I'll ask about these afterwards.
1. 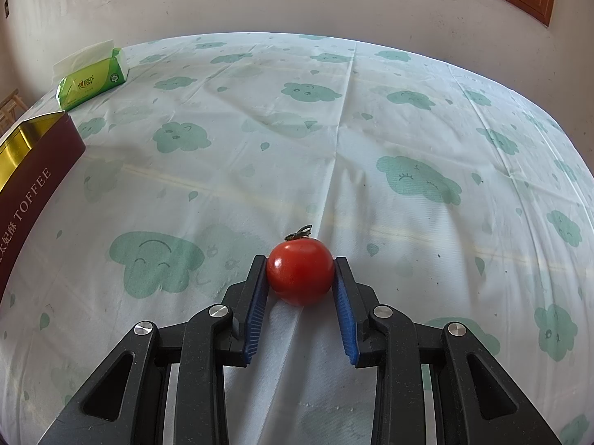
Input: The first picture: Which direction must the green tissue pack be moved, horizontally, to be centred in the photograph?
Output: right
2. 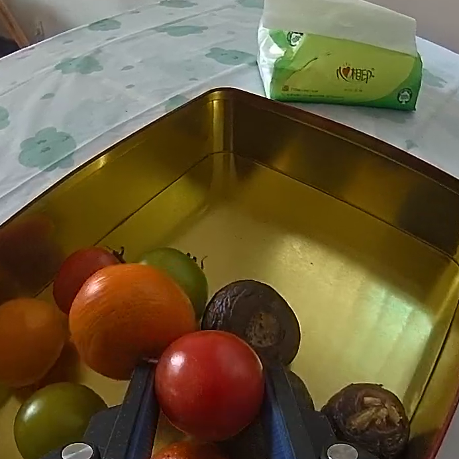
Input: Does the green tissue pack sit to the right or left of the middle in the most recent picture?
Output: right
